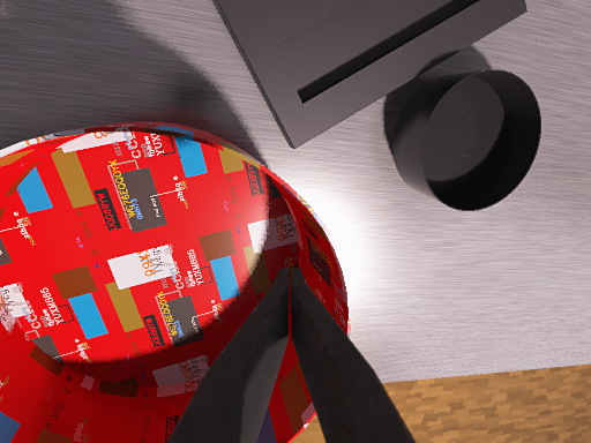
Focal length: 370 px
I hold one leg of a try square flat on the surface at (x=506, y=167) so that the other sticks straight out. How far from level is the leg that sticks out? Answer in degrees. 1°
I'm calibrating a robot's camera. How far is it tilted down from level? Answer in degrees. 67°
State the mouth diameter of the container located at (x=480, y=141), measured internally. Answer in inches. 3.9 inches
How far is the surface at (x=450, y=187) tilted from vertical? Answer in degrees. 90°
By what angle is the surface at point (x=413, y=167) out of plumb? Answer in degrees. 1°
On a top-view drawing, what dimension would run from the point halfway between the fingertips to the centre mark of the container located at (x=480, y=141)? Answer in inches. 6.8 inches
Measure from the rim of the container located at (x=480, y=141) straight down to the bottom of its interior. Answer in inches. 1.3 inches
